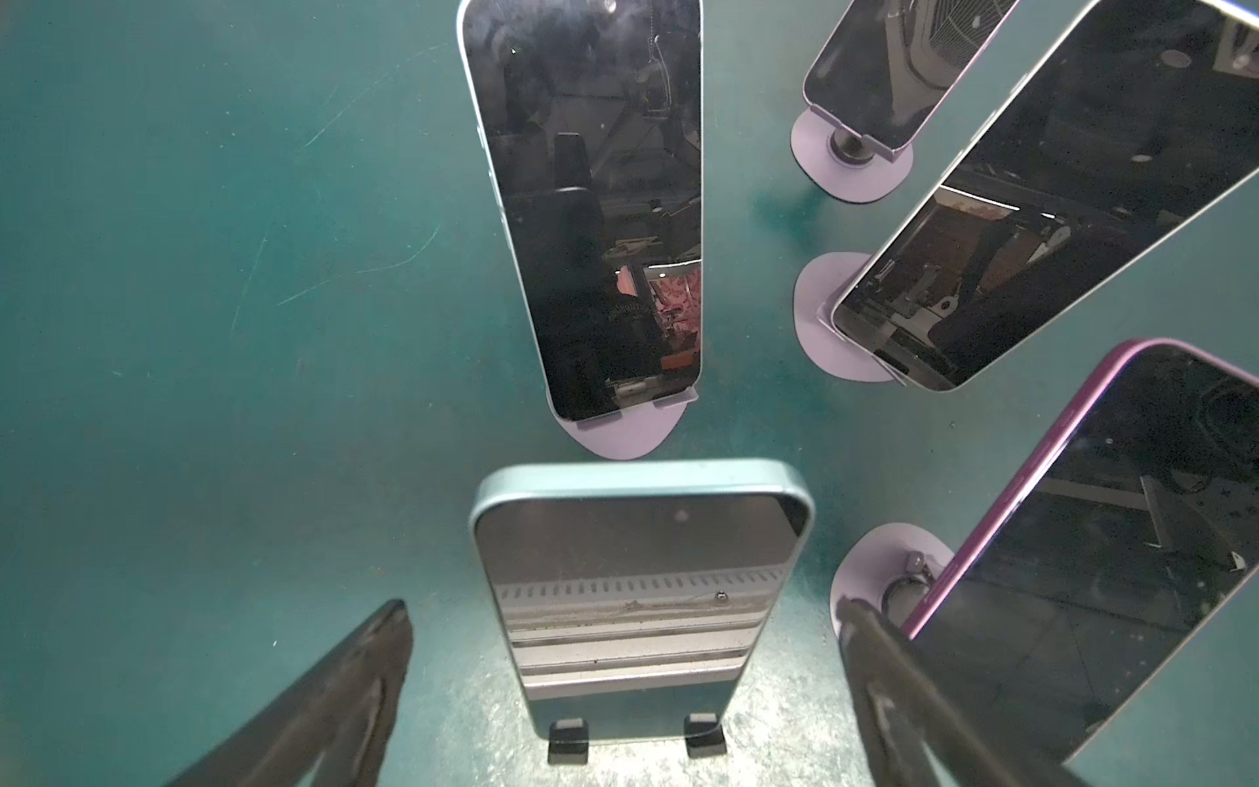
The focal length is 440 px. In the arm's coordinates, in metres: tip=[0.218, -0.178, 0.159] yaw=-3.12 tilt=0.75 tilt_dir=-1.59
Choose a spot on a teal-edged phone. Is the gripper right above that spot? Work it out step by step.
Teal-edged phone: pixel (640, 593)
Spot straight below the gripper: (614, 617)
Offset right in the image: about 0.006 m
Offset up in the image: about 0.006 m
Image right, in the arm's axes = (cos(yaw), sin(yaw)) = (cos(-3.12), sin(-3.12)) = (-1.000, -0.022)
Image up, in the arm's axes = (-sin(yaw), cos(yaw)) = (0.022, -1.000)
Move = offset right * image right + offset up * image up = 0.006 * (-1.000, -0.022) + 0.006 * (0.022, -1.000) = (-0.006, -0.006) m
Target = tip + move = (0.218, -0.178) + (-0.006, -0.006) = (0.212, -0.184) m
Distance to move = sqrt((-0.006)^2 + (-0.006)^2) = 0.008 m
Lined up (within 0.02 m)? 0.008 < 0.02, so yes
